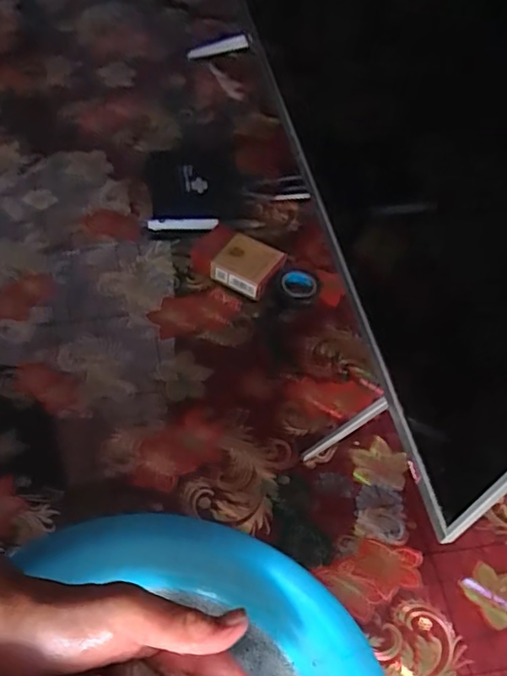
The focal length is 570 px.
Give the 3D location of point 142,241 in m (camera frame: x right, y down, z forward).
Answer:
(-0.128, -0.092, 0.701)

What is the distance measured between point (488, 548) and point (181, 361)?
0.341 m

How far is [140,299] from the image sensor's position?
0.647 metres

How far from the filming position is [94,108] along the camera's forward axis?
856 millimetres

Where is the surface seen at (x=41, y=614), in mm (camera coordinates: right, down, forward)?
(-103, 133, 244)

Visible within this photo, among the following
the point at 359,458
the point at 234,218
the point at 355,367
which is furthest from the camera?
the point at 234,218

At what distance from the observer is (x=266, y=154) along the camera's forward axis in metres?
0.816

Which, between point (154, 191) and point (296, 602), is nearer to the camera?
point (296, 602)

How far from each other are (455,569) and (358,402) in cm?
18.4

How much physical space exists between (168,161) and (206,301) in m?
0.198

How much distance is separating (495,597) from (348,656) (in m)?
0.194

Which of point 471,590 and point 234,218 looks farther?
point 234,218

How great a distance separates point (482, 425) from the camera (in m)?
0.691

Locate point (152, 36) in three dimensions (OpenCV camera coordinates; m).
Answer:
(-0.151, -0.388, 0.967)

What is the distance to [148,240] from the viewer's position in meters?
0.705

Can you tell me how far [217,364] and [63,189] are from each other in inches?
12.24

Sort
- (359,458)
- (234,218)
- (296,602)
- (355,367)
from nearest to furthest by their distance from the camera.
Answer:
1. (296,602)
2. (359,458)
3. (355,367)
4. (234,218)

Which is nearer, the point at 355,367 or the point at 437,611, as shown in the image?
the point at 437,611

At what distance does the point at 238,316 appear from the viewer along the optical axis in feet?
2.132

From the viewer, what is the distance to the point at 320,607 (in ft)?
1.130

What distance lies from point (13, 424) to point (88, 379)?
8.6cm

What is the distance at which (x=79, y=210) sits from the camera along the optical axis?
733 mm

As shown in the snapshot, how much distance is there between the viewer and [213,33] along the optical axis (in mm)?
992
